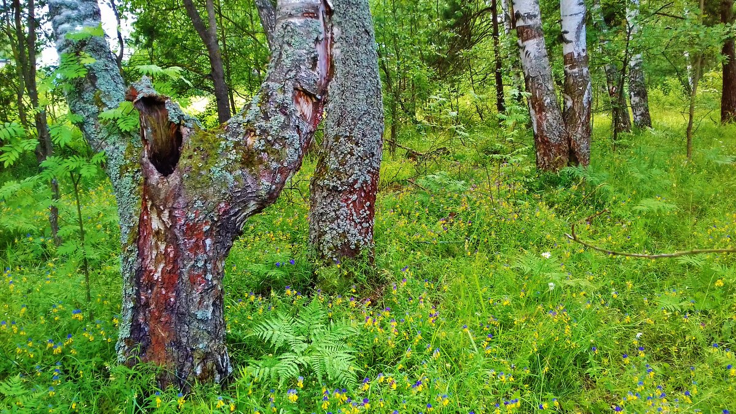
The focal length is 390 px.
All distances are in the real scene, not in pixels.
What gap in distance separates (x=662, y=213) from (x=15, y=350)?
6.08m

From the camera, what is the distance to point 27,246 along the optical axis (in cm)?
441

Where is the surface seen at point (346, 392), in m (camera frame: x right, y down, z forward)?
(-0.12, 1.08, 2.25)

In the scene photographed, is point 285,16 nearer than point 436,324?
Yes

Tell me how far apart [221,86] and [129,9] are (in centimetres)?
387

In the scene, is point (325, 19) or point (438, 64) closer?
point (325, 19)

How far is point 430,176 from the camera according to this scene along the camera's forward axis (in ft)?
17.0

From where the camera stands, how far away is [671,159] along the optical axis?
6438 mm

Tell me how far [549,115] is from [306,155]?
4410mm

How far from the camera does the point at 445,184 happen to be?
5.25 m

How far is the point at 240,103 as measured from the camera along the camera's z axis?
42.8ft

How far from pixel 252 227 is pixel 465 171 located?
11.8 feet

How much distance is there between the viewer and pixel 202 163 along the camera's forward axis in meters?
2.04

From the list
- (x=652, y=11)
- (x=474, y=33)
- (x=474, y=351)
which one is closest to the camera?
(x=474, y=351)

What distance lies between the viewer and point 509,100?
616 cm

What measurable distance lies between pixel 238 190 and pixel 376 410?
144 centimetres

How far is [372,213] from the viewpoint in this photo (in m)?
3.61

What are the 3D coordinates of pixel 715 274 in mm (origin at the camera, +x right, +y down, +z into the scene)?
(2959, 575, 3291)

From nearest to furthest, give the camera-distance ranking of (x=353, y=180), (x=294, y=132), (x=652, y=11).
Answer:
(x=294, y=132), (x=353, y=180), (x=652, y=11)

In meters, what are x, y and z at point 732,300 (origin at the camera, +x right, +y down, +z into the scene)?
(2.88, 0.74, 3.05)

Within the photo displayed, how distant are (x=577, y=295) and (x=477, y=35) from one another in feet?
31.1

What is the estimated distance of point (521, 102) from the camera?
6816 millimetres

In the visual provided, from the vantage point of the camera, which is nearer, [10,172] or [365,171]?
[365,171]
